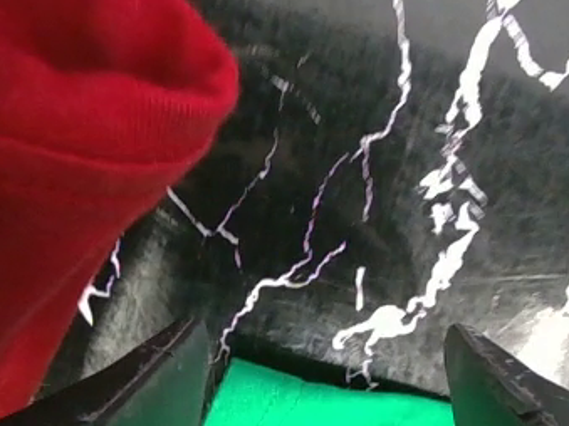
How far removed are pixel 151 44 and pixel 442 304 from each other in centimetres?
11.5

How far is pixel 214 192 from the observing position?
16.5cm

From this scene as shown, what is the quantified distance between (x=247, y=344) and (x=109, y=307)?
0.118 feet

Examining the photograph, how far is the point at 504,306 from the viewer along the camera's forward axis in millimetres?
176

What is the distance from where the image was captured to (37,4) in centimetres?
8.1

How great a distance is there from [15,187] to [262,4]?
0.095m

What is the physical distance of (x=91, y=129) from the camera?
0.080 meters

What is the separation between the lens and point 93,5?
0.277 feet

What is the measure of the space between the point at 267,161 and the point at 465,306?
67 millimetres

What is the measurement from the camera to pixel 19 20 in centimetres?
8.0

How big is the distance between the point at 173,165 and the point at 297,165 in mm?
79

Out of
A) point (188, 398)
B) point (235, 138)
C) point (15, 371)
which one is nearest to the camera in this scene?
point (15, 371)

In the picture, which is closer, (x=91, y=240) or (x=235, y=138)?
(x=91, y=240)

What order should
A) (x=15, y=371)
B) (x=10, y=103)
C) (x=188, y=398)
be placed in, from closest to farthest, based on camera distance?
(x=10, y=103), (x=15, y=371), (x=188, y=398)

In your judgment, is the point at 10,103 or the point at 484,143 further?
the point at 484,143

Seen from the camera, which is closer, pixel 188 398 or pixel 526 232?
pixel 188 398

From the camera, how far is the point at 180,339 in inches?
5.03

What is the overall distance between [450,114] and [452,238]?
0.106 ft

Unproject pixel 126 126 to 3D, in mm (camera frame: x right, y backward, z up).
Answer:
(-19, -82, 10)

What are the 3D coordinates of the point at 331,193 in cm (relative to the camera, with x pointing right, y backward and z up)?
(1.2, -16.7, 0.5)

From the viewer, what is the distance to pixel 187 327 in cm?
13.7

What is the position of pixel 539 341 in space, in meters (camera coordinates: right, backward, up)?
(0.072, -0.179, -0.036)

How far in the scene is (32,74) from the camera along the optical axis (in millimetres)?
78
